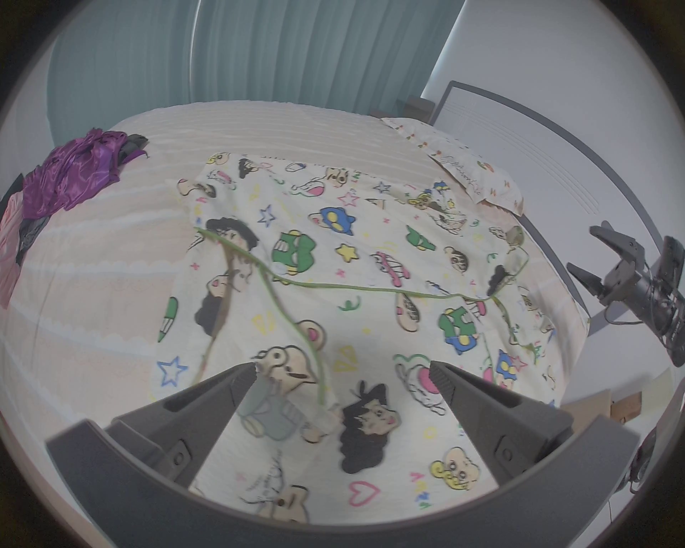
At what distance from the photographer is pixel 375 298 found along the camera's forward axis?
16.5 centimetres

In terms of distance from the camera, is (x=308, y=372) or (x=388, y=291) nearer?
(x=308, y=372)

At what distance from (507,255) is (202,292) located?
357mm

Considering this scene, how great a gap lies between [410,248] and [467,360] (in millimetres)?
145

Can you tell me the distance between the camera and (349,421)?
4.15 inches

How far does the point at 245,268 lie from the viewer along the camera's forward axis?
15.1 centimetres

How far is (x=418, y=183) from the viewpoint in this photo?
0.390 metres

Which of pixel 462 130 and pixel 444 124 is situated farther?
pixel 444 124

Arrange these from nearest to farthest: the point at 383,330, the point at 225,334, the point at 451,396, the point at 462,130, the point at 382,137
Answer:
the point at 451,396, the point at 225,334, the point at 383,330, the point at 382,137, the point at 462,130

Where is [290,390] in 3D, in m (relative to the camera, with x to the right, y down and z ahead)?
(-0.034, 0.078, 0.108)

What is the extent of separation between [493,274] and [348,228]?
0.210 m

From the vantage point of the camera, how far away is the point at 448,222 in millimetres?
295

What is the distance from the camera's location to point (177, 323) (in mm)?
102

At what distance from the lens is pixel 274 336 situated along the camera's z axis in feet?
0.399

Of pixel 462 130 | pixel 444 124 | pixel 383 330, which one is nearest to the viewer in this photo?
pixel 383 330

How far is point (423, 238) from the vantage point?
9.28 inches

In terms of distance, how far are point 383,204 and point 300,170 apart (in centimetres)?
14.3

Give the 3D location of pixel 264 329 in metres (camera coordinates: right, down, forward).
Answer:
(-0.055, 0.040, 0.124)

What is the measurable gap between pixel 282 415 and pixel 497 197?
0.778 metres

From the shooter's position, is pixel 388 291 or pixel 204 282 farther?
pixel 388 291

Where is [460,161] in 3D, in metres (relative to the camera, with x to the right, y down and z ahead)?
(0.402, -0.378, 0.492)

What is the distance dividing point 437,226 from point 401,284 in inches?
5.61

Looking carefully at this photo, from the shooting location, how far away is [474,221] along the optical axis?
290 mm
